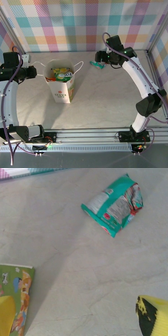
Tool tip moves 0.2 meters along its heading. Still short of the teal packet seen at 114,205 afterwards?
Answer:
yes
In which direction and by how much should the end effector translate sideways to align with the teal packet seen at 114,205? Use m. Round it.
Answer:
right 0.10 meters
